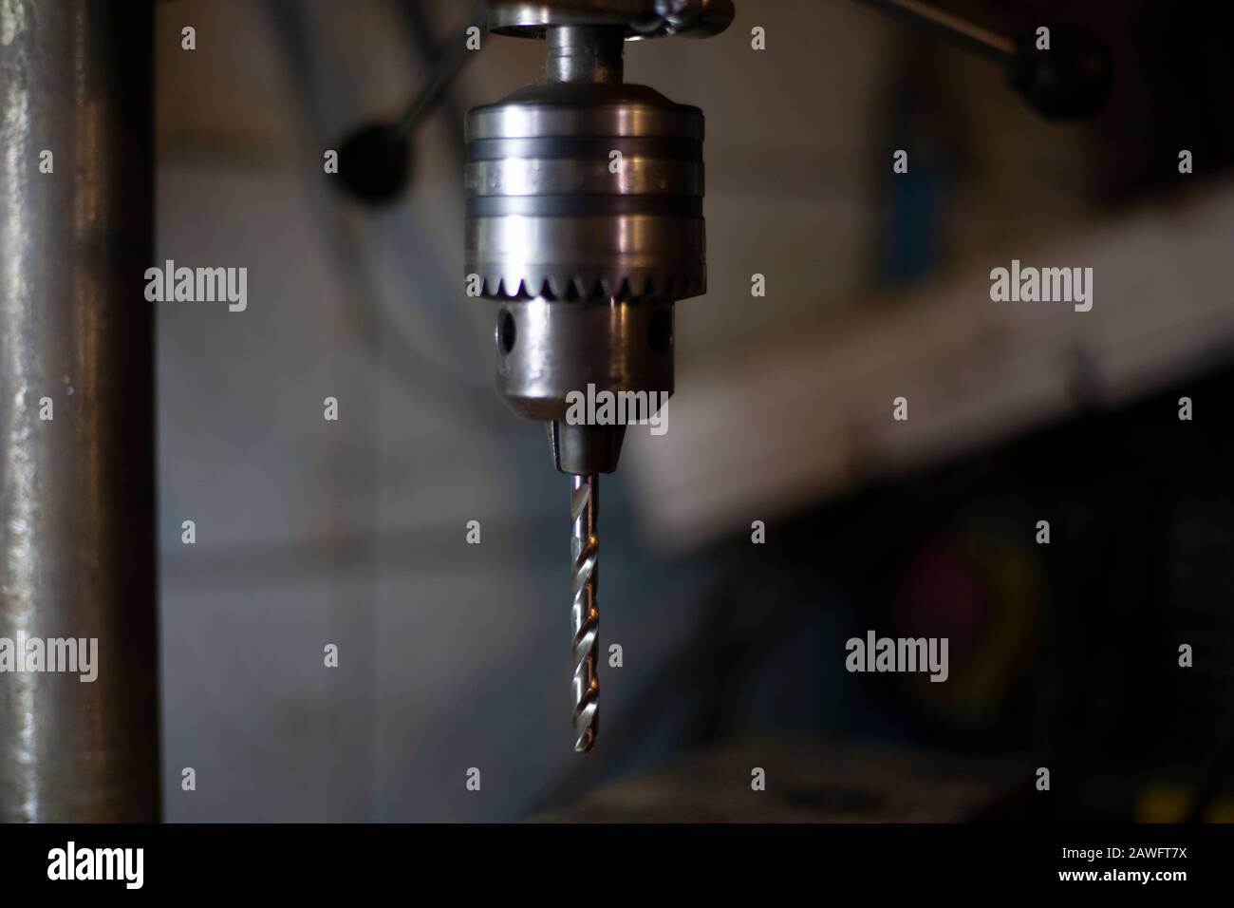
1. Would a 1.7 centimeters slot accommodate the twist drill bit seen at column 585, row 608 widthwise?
Yes
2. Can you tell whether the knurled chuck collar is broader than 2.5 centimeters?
Yes
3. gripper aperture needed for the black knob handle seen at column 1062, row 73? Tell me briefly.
Close to 3 centimeters.
